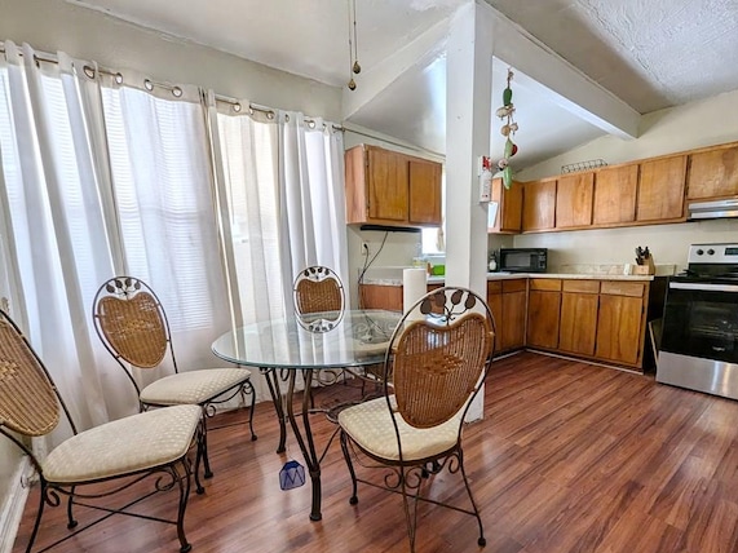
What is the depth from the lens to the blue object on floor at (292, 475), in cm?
169.1
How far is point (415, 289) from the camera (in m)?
1.706
